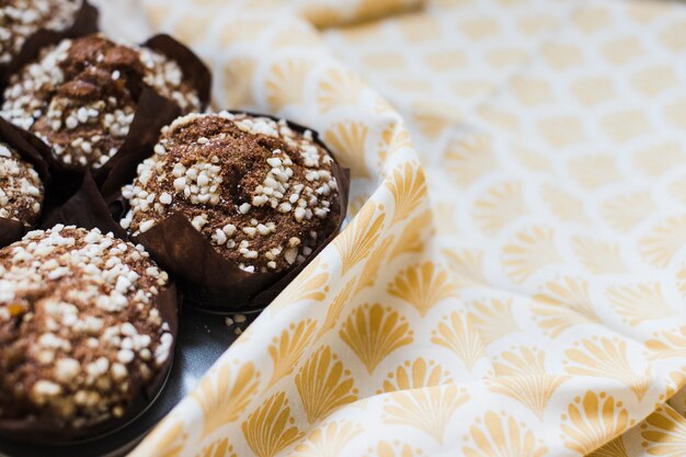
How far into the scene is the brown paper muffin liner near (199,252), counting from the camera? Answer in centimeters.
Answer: 36.0
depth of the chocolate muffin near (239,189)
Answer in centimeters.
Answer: 37.5
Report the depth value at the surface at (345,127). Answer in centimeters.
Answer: 41.7
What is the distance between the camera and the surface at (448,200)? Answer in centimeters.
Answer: 46.3
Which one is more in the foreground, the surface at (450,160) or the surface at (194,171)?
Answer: surface at (194,171)
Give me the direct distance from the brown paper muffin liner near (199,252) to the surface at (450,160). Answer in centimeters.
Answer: 15.9
